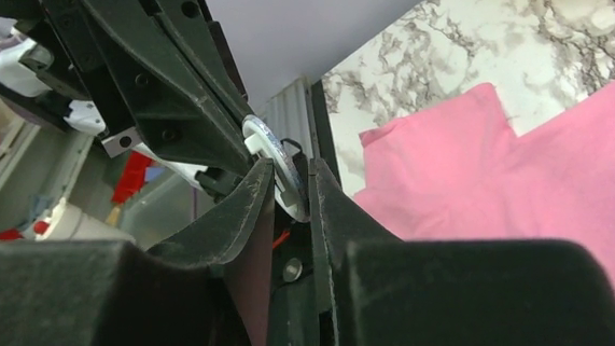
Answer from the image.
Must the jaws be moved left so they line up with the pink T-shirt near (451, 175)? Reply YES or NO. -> NO
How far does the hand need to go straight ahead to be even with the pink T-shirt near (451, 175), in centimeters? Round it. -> 15 centimeters
